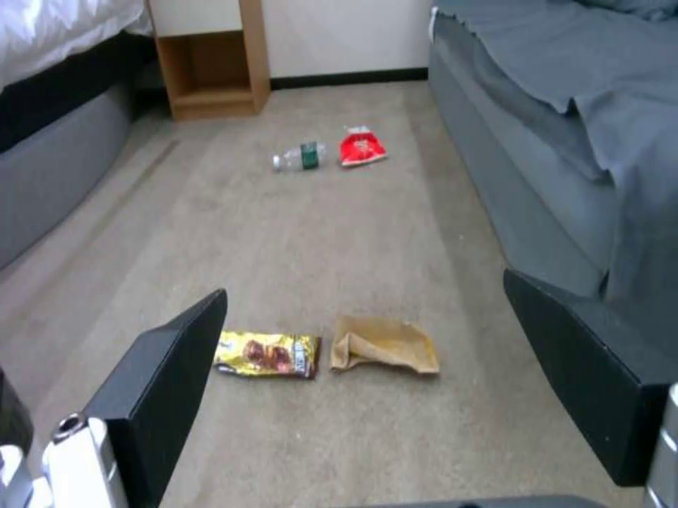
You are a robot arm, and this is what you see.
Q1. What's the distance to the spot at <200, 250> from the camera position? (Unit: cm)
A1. 88 centimeters.

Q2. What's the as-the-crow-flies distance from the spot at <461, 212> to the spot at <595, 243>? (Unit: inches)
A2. 19 inches.

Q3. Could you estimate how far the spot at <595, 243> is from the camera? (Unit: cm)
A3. 43 centimeters.

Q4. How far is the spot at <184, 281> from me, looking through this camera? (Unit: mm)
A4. 801 millimeters.

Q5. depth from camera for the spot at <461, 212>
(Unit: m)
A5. 0.92 meters.

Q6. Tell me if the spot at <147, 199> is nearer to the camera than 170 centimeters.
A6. Yes.

